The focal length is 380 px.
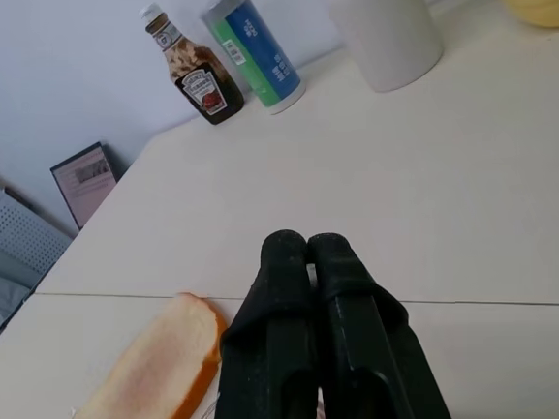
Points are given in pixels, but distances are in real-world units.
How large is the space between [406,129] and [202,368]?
241 millimetres

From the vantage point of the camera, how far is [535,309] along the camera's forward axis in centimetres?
17.4

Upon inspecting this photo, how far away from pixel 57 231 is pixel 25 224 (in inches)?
4.20

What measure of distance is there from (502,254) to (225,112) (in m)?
0.468

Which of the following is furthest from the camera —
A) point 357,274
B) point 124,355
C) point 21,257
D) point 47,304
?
point 21,257

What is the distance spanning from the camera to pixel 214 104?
1.899ft

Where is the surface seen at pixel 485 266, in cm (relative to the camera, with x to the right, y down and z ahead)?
(10.7, 3.0, 20.0)

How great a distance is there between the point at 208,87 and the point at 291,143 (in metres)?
0.215

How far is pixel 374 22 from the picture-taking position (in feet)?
1.084

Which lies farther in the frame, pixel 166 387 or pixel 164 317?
pixel 164 317

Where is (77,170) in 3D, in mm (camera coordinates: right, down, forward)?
(-520, -100, 964)

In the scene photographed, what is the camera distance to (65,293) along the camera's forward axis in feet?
1.656

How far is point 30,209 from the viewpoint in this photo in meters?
1.303

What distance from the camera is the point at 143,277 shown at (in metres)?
0.404

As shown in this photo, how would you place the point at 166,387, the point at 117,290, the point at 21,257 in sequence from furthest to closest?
1. the point at 21,257
2. the point at 117,290
3. the point at 166,387

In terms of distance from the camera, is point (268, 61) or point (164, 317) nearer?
point (164, 317)

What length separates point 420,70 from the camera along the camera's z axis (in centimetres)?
35.6

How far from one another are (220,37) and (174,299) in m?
0.300

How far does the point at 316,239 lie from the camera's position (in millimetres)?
92

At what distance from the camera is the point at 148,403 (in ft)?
0.824

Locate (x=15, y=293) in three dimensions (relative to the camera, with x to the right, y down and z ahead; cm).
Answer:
(-82.4, 26.4, 114.7)

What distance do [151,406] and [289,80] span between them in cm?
38.2
